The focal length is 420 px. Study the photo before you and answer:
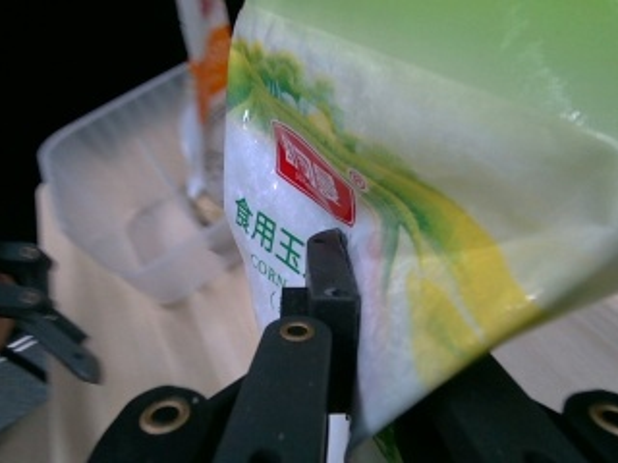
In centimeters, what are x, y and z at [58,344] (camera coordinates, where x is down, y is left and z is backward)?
(5.0, 11.1, -18.4)

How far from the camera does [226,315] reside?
0.930ft

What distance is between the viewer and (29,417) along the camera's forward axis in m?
0.359

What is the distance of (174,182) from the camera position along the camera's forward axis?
15.11 inches

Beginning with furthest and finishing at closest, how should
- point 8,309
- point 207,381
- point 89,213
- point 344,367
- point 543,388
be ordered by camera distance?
point 89,213, point 207,381, point 543,388, point 8,309, point 344,367

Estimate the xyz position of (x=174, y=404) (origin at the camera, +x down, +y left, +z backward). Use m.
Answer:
(0.024, 0.018, -0.057)

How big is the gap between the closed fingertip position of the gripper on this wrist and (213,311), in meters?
0.197

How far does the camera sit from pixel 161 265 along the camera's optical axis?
0.855 feet

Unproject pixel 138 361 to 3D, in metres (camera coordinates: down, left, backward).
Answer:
(0.087, 0.114, -0.276)

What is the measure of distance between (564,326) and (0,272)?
0.289 meters

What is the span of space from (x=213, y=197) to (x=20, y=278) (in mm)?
118

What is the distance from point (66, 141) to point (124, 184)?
5.8 centimetres

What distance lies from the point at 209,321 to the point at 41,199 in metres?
0.285

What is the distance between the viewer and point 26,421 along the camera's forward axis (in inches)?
14.15

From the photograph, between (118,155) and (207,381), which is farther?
(118,155)

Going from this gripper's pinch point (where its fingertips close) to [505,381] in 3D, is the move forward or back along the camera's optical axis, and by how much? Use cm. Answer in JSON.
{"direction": "back", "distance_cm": 5.2}

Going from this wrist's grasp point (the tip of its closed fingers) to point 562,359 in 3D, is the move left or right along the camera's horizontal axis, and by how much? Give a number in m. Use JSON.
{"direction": "right", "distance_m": 0.121}

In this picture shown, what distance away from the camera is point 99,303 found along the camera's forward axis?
1.052 feet

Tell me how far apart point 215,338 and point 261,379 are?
0.740 feet

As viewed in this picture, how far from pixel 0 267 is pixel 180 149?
0.200 metres

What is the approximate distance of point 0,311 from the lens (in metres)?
0.185

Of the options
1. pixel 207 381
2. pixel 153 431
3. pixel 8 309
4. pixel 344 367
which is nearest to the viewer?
pixel 153 431

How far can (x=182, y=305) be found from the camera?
0.299m

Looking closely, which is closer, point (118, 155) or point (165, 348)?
point (165, 348)

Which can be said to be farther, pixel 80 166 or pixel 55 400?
pixel 80 166

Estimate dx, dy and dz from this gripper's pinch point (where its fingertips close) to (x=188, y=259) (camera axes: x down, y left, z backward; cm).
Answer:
(1.2, 8.5, -15.9)

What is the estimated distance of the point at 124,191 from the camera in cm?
36.4
